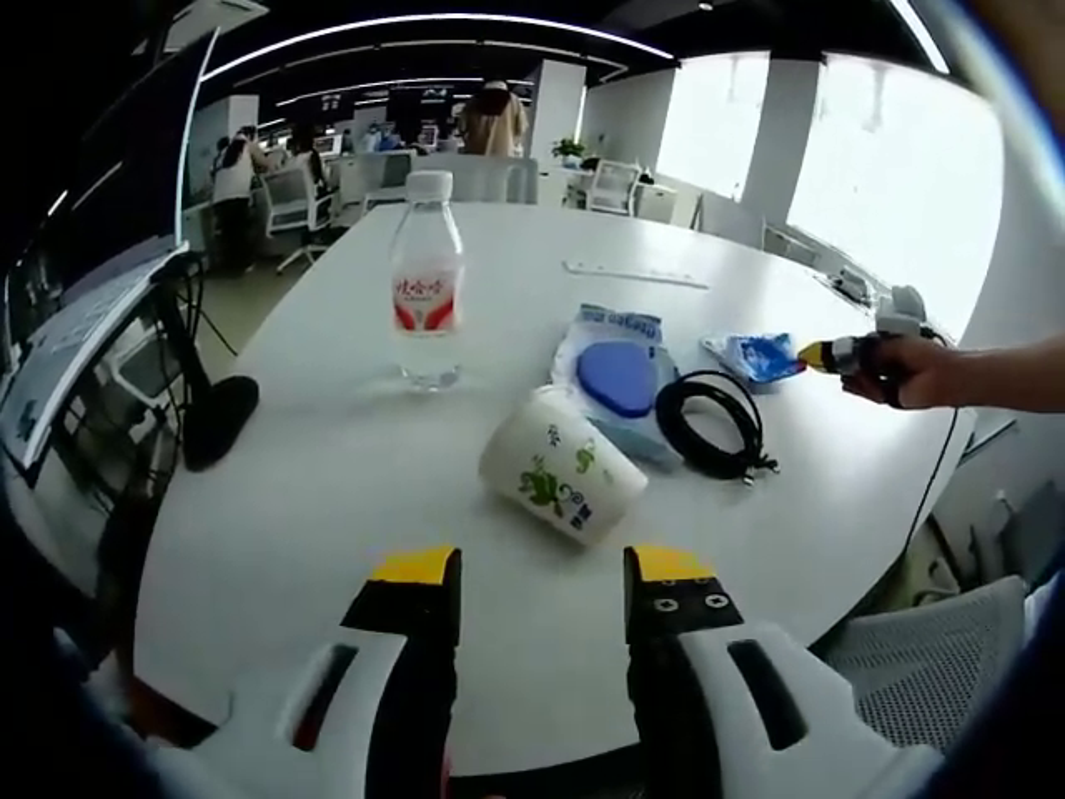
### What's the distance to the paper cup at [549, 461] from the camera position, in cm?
18 cm

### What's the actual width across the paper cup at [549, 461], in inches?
3 in

